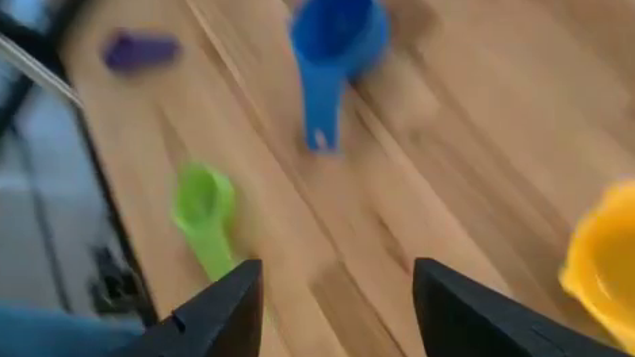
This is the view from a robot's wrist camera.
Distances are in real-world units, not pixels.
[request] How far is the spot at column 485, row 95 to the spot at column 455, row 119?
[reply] 2.6 centimeters
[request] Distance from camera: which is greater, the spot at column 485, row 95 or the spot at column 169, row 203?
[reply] The spot at column 169, row 203
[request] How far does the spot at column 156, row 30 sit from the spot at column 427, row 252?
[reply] 44.0 centimeters
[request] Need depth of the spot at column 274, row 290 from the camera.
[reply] 39.0 centimeters
